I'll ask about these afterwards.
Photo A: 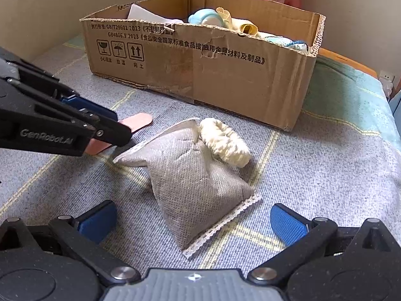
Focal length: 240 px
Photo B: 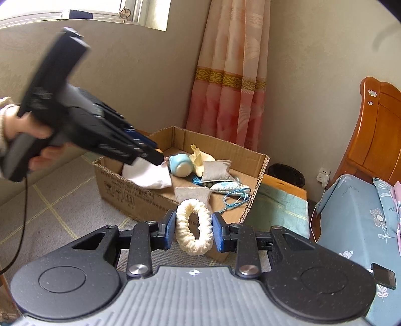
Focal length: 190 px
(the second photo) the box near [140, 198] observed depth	26.0 cm
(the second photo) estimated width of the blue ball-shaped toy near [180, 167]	5.1 cm
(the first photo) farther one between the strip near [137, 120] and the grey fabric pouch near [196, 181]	the strip
